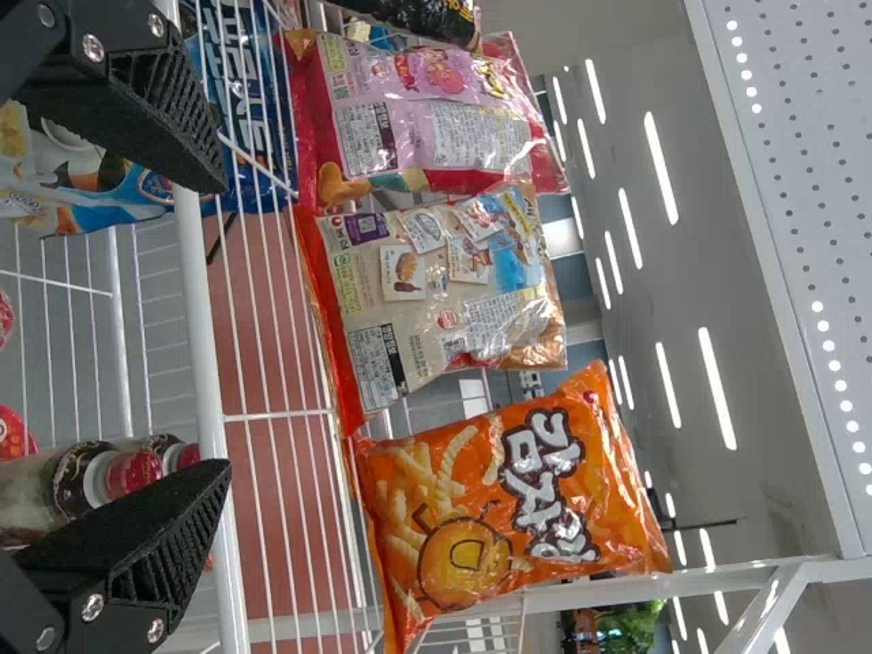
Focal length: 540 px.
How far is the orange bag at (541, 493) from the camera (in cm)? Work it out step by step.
True size: about 21.3 cm
Endpoints: (375, 546), (636, 464)
Size in the image = sqrt((636 - 375)^2 + (546 - 464)^2) = 274 px
Distance = focal length * true size / size in the image = 540 * 21.3 / 274 = 42.0 cm
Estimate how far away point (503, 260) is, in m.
0.411
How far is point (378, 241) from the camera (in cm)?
38.1
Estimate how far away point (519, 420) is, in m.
0.414
